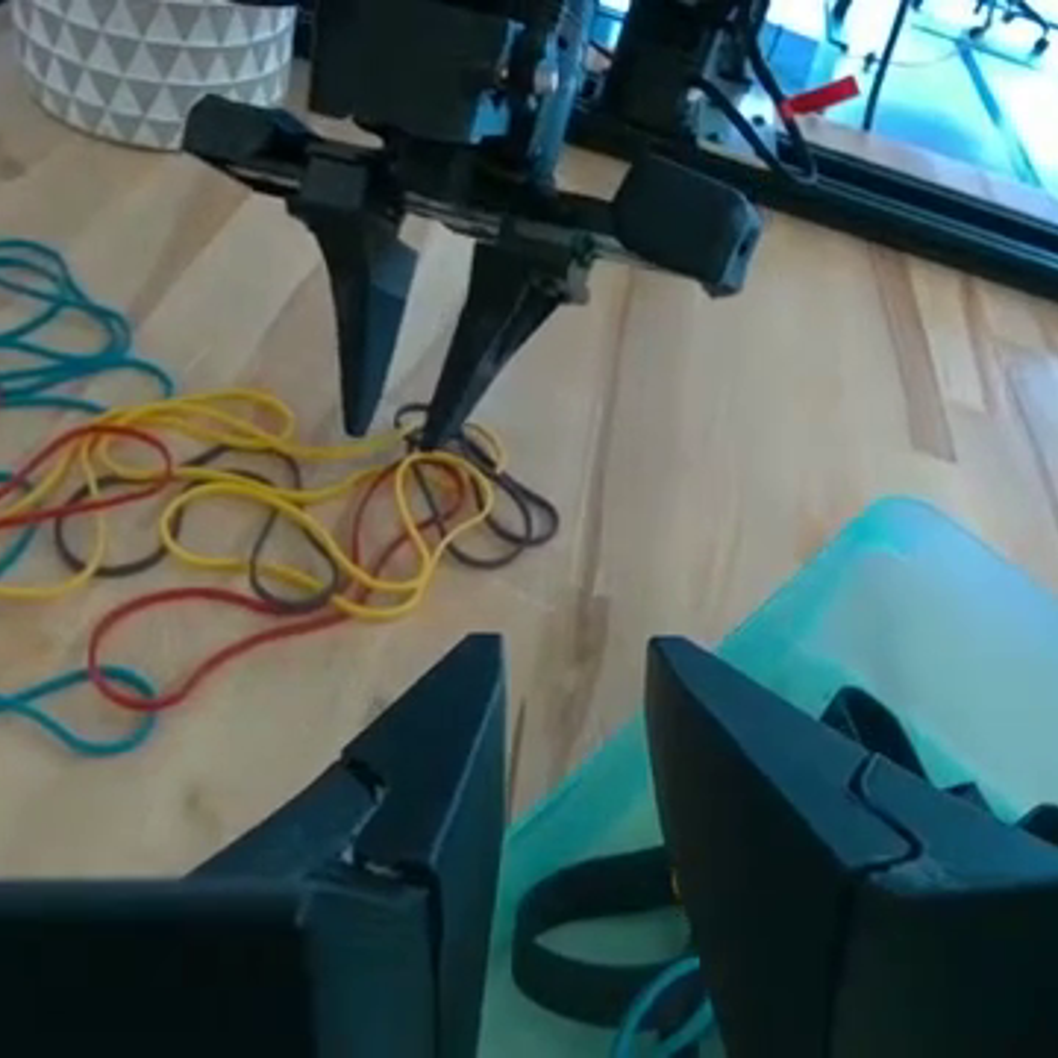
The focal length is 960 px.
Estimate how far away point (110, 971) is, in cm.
3.4
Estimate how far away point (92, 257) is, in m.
0.387
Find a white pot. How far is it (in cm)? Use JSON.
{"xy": [121, 57], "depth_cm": 41.9}
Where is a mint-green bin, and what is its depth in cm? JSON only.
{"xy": [906, 615], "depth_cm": 32.9}
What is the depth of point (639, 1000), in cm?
21.9
